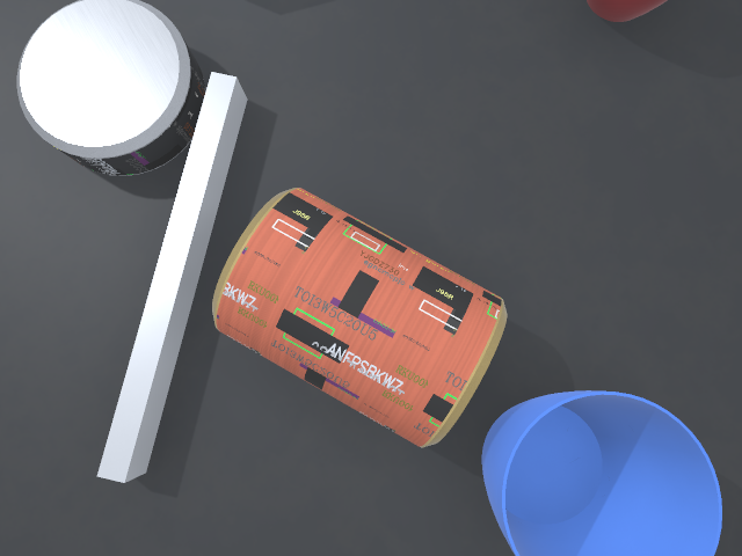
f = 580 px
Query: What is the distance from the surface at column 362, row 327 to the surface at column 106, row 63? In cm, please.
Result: 18.4 centimetres.
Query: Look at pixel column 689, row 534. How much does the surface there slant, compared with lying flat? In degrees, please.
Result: 87 deg.
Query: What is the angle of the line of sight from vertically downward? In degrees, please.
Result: 8 deg.
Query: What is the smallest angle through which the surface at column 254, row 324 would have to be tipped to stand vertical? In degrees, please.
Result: 45 deg.
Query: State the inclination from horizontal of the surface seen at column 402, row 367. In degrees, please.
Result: 19 deg.
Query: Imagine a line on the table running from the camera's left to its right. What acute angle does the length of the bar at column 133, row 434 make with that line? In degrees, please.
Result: 77 deg.
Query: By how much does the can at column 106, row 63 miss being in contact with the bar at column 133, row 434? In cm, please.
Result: 0.6 centimetres.
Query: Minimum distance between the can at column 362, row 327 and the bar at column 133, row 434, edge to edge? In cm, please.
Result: 2.6 centimetres.
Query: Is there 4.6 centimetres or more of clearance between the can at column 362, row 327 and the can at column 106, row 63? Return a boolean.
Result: True
